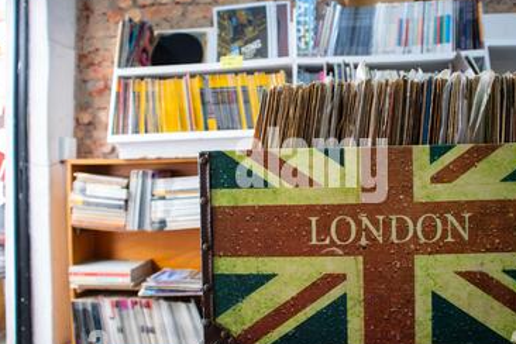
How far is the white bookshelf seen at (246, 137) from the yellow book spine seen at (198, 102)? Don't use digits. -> Twenty-seven centimetres.
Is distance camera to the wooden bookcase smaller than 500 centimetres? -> Yep.
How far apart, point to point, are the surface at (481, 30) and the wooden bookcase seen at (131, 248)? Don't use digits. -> One hundred eighty-seven centimetres.
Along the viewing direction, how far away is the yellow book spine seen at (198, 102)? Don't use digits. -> Two hundred twenty-six centimetres.
